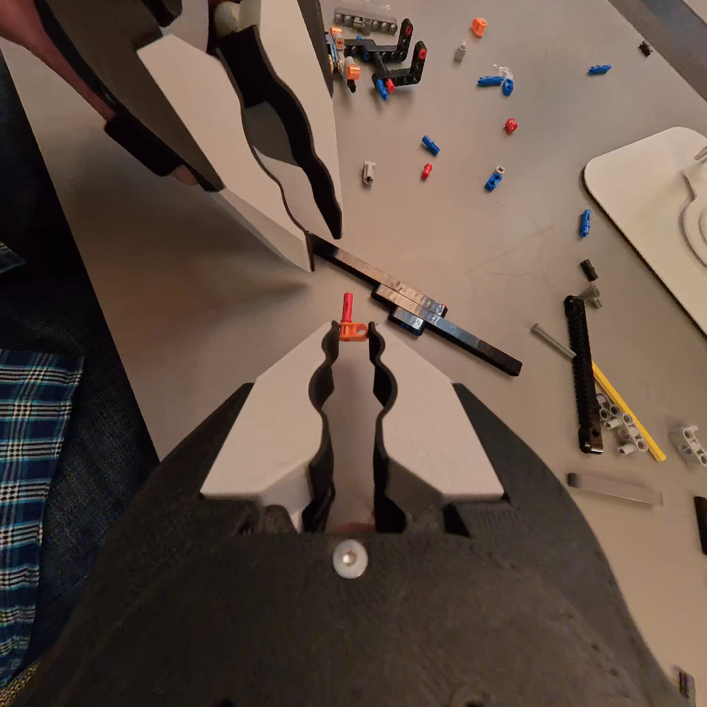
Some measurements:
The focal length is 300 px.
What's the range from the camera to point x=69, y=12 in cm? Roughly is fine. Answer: Its depth is about 8 centimetres.
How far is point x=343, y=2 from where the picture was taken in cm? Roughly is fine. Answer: 26 centimetres or so.
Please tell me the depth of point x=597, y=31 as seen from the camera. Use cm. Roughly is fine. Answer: It's 31 centimetres away.
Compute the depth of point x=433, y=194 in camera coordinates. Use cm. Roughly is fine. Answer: It's about 22 centimetres away.
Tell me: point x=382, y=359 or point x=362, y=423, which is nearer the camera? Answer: Point x=382, y=359, I think.
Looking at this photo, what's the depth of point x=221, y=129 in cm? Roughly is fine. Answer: Point x=221, y=129 sits about 11 centimetres away.
